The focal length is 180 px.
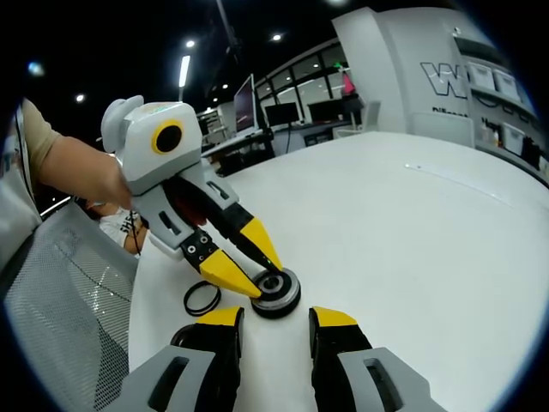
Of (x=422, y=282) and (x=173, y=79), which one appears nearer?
(x=422, y=282)

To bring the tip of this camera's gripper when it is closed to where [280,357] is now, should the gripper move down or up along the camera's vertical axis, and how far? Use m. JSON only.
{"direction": "down", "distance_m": 0.036}

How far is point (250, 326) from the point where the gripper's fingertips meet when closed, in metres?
0.04

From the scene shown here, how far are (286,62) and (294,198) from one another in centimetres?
386.2

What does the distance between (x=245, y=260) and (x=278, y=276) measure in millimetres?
71

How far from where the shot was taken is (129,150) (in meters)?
0.09

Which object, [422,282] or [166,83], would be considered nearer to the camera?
[422,282]

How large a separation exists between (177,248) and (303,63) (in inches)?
159.39

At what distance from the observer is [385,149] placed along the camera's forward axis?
0.49 m

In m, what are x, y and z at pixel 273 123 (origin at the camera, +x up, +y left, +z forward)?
(1.259, 0.047, 2.184)

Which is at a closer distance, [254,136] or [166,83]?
[254,136]

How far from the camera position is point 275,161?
2.002ft

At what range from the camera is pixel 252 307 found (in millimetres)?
139

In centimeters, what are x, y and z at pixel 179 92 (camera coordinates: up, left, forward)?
(243.5, 188.0, 251.8)

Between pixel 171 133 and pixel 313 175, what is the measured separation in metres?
0.33

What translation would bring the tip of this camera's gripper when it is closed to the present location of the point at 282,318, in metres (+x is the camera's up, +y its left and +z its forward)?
(-0.018, -0.001, 0.004)

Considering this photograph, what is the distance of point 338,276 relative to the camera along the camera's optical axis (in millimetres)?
152

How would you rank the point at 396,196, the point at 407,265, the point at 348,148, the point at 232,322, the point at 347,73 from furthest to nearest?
the point at 347,73, the point at 348,148, the point at 396,196, the point at 407,265, the point at 232,322

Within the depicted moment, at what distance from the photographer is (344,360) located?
47 mm

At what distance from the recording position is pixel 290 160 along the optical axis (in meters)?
0.58

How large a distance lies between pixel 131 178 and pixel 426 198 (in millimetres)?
365

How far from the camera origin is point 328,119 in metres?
2.40

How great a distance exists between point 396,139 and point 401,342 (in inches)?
32.24

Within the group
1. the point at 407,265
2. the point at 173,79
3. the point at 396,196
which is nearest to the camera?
the point at 407,265

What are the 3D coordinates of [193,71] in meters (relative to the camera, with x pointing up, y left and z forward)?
(2.635, 1.500, 2.213)

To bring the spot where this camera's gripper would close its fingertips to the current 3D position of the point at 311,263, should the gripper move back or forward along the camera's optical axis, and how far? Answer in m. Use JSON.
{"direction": "forward", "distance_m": 0.051}

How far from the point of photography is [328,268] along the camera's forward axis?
16.5 centimetres
